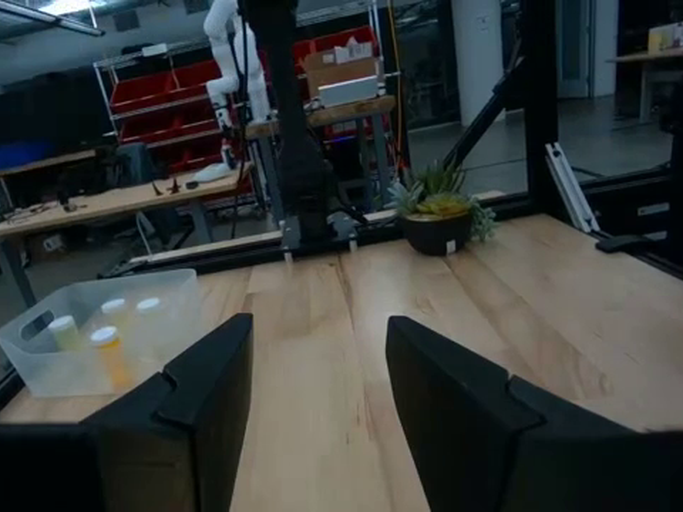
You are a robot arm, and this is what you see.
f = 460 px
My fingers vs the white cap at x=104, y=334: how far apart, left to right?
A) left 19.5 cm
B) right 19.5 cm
A
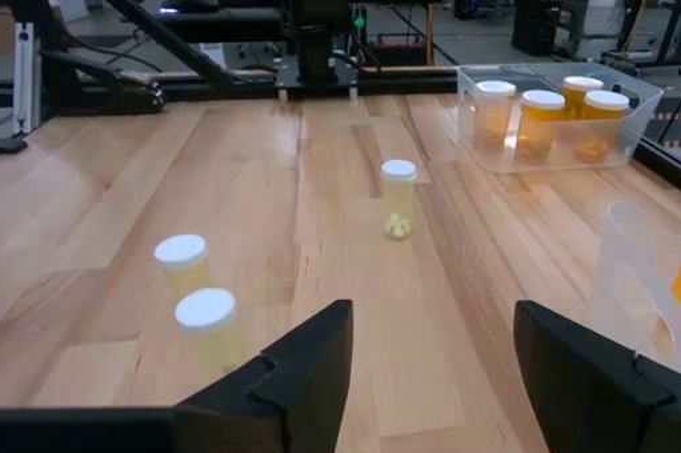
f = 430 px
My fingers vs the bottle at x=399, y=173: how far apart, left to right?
left 1.2 cm
